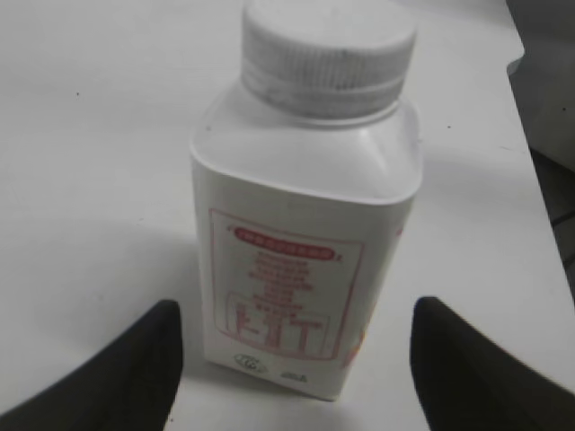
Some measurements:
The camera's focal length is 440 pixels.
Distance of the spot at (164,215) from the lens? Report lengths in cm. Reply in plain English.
20.9 centimeters from the camera.
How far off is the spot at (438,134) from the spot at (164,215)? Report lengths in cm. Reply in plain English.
They're about 18.5 centimeters apart.
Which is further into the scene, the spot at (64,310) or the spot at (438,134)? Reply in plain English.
The spot at (438,134), it's more distant.
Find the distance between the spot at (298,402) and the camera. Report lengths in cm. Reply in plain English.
Close to 16.4 centimeters.
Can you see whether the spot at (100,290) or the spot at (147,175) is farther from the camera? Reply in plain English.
The spot at (147,175).
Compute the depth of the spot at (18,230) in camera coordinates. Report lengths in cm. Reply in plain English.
It's roughly 18.9 centimeters from the lens.
